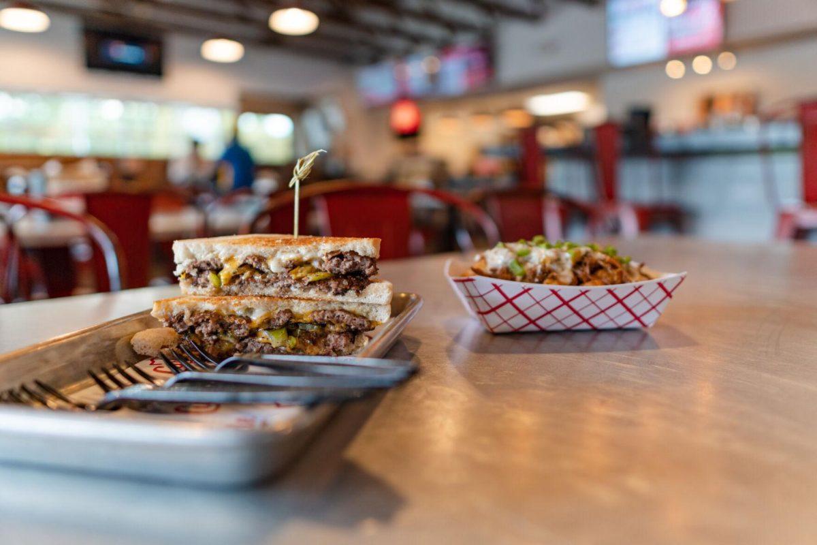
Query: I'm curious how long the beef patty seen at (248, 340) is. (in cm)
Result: 11 centimetres
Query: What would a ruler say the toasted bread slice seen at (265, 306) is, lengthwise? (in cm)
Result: 13 centimetres
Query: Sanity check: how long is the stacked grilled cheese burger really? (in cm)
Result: 13 centimetres
